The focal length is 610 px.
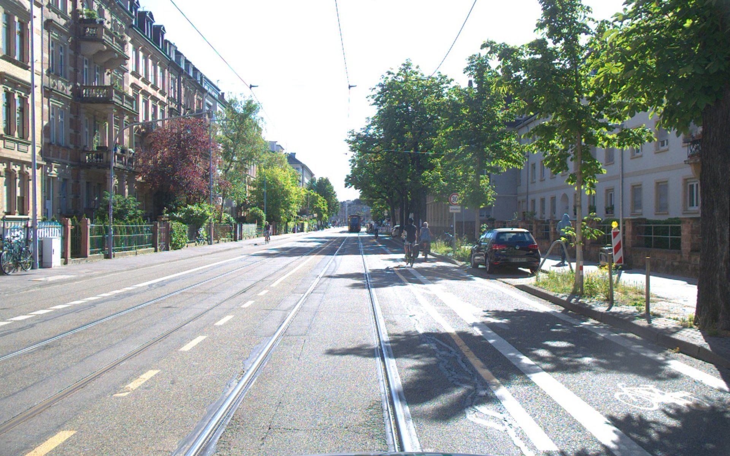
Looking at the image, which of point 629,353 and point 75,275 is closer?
point 629,353

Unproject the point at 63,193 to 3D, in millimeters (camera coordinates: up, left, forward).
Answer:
(1697, 17614, 35204)

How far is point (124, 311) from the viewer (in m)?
10.3

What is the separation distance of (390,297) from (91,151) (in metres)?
31.0

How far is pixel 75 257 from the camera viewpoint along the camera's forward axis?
2311cm

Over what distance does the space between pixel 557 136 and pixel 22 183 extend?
26.9 metres

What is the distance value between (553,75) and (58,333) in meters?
10.5

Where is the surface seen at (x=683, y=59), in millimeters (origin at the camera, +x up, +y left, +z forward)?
(2187, -4335, 8516)

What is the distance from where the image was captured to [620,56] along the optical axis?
8557 millimetres

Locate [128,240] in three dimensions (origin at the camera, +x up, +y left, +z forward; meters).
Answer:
(-0.75, 11.74, 29.73)

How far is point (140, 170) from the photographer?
41.3 m

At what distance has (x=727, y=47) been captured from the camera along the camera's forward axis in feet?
25.5

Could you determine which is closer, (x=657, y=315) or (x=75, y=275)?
(x=657, y=315)

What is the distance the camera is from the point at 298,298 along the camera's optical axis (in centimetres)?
1241

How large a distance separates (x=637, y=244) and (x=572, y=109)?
8529mm

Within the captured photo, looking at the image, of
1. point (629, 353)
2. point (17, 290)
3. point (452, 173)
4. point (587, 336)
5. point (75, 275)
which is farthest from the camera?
point (452, 173)

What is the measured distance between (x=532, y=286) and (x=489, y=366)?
28.4 ft

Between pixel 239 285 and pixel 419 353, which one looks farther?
pixel 239 285

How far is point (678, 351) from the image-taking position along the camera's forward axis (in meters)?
7.50

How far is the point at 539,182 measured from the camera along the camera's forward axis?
51805mm

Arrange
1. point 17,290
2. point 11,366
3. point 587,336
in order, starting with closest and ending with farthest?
point 11,366 < point 587,336 < point 17,290

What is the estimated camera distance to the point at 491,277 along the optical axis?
18.0 m

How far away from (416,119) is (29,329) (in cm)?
4247
